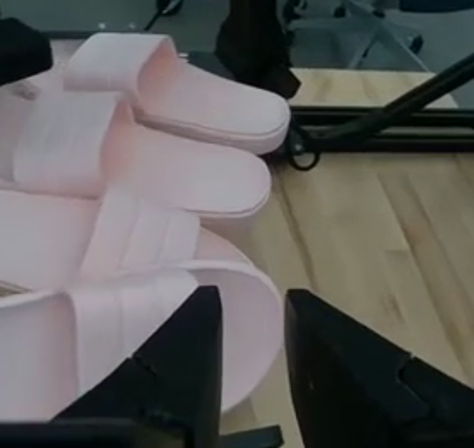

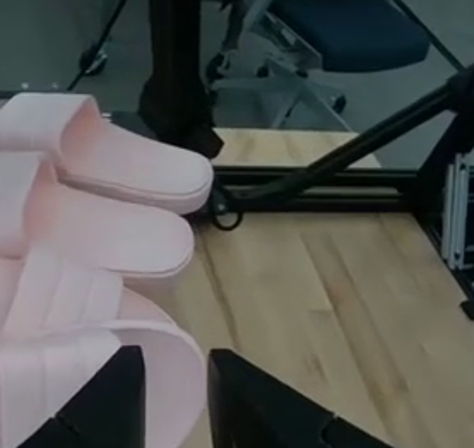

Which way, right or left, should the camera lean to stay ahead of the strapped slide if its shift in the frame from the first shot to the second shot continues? Left
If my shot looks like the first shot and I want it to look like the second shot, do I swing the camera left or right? Right
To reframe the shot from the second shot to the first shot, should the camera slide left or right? Left
